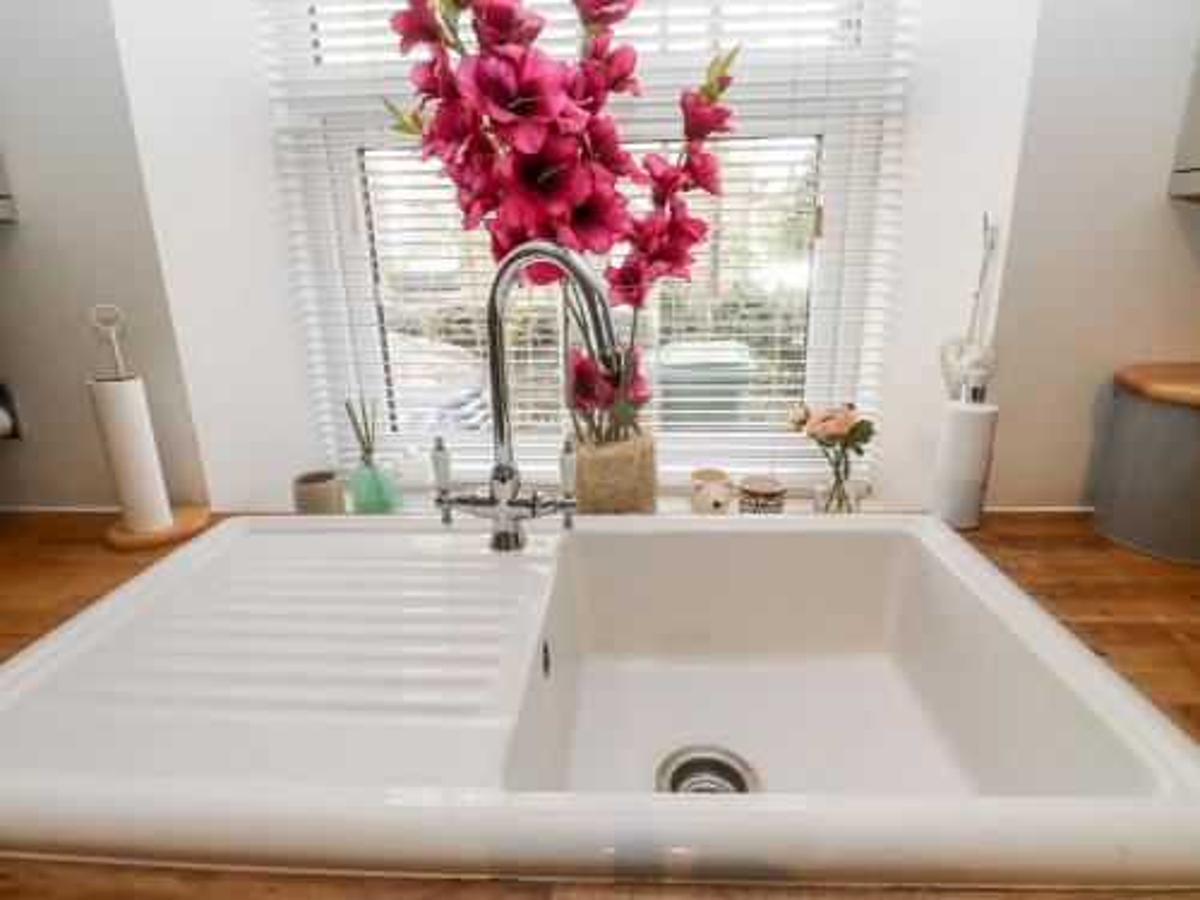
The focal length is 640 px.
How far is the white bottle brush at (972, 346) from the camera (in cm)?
82.7
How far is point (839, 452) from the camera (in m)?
0.958
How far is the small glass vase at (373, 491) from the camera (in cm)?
99.3
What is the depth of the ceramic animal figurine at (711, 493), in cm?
96.8
